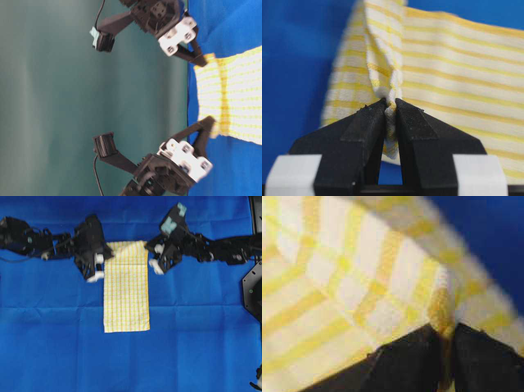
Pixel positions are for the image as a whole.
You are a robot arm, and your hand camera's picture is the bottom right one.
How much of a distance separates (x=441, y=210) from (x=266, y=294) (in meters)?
0.073

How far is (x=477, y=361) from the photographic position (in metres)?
0.119

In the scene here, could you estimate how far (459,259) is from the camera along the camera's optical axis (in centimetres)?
23.1

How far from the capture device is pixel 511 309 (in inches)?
8.79

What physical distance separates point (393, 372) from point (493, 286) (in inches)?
4.71

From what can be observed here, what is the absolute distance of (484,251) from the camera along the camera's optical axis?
233mm

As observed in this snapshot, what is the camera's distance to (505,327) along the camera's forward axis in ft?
0.717

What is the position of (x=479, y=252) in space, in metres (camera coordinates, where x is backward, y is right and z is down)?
(-0.234, 0.032, -0.015)

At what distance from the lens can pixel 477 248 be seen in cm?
23.4

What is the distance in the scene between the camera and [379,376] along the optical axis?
0.112 m

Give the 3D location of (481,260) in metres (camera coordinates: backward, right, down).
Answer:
(-0.232, 0.032, -0.012)

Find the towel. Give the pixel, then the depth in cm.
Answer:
[289,271], 24.6 cm

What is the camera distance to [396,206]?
241 millimetres
